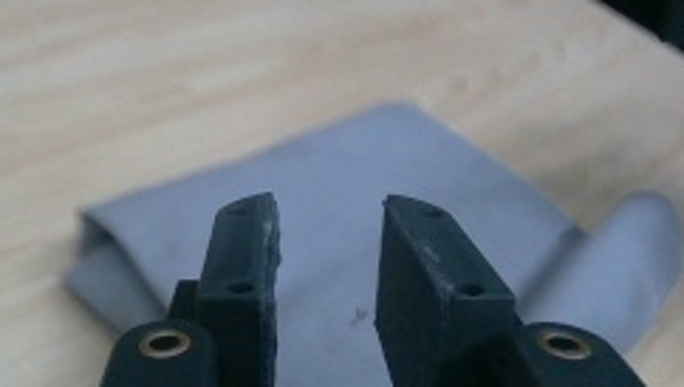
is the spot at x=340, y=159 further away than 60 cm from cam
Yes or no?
no
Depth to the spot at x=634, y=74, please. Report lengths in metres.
0.466 m
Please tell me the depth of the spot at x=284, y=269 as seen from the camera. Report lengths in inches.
9.4 in
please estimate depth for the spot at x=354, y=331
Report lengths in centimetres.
22.7 cm
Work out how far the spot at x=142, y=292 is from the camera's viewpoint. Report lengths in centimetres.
21.1 cm
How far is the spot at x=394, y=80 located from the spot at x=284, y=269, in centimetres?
17.6 cm
